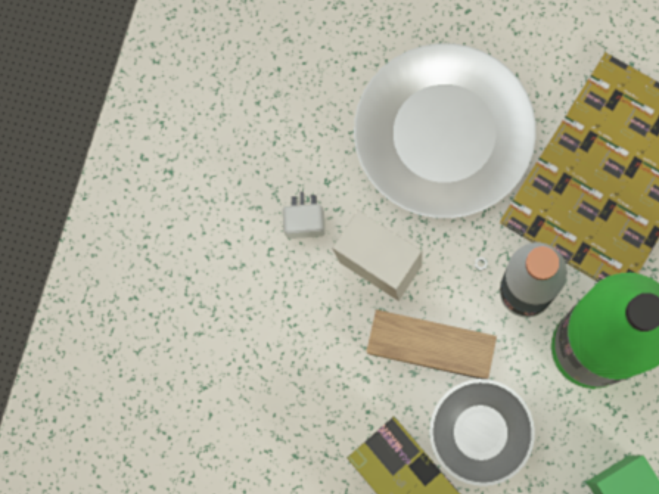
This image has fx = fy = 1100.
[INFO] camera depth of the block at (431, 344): 115.9 cm
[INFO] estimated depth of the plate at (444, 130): 122.6 cm
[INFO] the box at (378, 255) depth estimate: 111.8 cm
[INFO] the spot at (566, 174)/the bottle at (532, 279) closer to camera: The bottle at (532, 279)
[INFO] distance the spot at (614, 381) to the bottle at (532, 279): 12.4 cm
